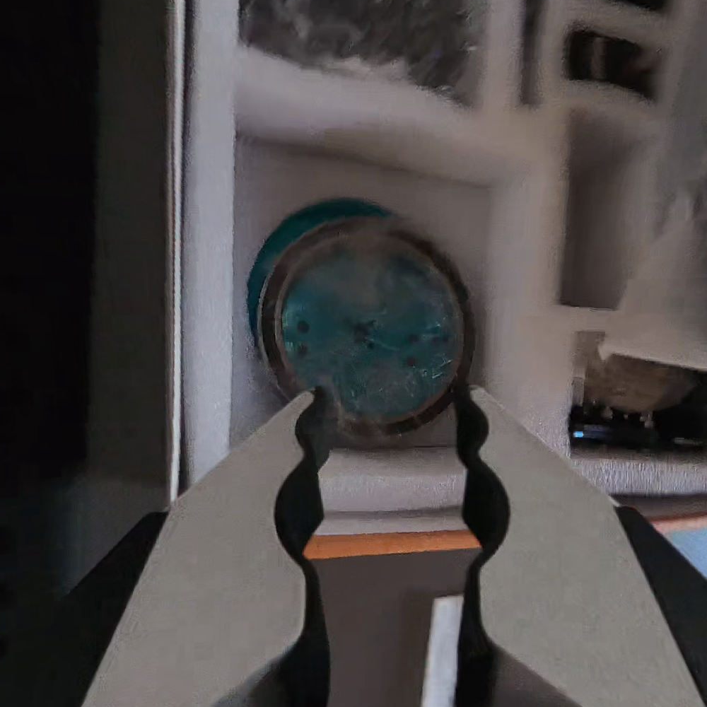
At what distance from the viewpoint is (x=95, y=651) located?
69mm

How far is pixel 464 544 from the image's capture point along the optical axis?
0.20 m

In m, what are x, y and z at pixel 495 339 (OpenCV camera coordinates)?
(0.063, -0.003, 0.244)

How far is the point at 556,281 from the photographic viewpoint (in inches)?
8.97

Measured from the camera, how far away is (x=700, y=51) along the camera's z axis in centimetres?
23.8

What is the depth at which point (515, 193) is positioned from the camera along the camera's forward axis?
23.9 cm

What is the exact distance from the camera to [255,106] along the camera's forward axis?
0.662 feet

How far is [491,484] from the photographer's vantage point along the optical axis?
95mm

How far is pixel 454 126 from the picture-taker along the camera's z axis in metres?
0.22

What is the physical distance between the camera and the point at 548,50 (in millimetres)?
230

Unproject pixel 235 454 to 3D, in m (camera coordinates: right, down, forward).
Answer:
(-0.021, 0.021, 0.108)
